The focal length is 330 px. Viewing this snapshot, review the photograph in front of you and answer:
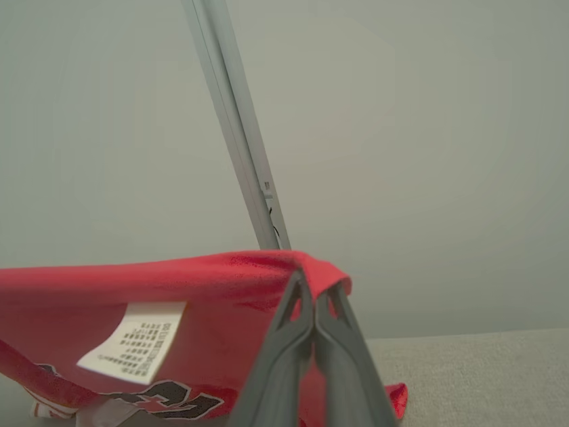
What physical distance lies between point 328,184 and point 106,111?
1.432 ft

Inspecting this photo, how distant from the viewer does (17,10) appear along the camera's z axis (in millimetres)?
642

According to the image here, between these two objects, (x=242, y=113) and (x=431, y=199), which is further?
(x=242, y=113)

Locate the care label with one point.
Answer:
(136, 344)

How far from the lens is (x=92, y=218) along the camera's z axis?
746 mm

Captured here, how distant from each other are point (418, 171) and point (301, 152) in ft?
0.640

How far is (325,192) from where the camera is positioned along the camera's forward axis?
589 millimetres

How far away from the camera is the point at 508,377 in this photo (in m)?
0.284

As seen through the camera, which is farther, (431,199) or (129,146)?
(129,146)

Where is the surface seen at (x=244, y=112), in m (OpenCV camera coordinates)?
(-0.068, -0.171, 0.595)

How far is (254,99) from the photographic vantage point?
22.86 inches

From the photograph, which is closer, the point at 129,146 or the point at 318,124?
the point at 318,124

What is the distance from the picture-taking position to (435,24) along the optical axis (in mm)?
464

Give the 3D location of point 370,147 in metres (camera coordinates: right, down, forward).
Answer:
(0.139, -0.106, 0.542)

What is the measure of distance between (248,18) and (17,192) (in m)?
0.636

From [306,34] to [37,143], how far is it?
1.917 ft

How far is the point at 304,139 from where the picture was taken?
0.573 meters

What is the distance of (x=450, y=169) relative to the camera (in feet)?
1.682
